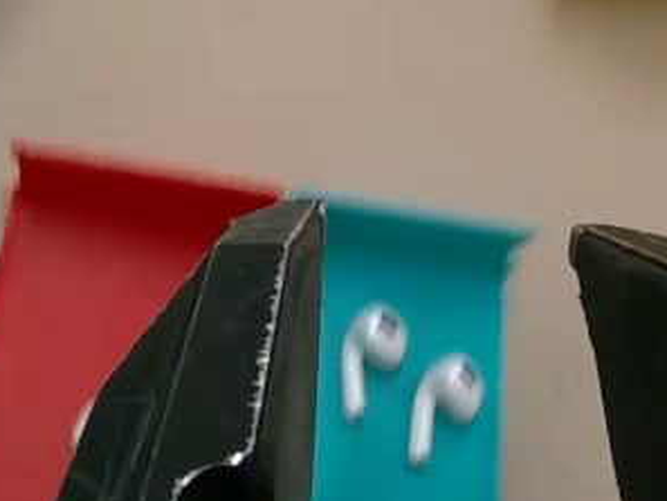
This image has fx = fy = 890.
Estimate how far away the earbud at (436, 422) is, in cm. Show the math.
Real span ≈ 3.2 cm
Edges: (416, 463), (468, 359)
Span in pixels = √((468 − 416)² + (463 − 359)²) = 116 px
Depth = focal length × real span ÷ span in pixels = 890 × 3.2 ÷ 116 = 24.6 cm
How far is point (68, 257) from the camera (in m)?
0.242
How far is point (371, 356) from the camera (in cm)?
24.6
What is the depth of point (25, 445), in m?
0.221
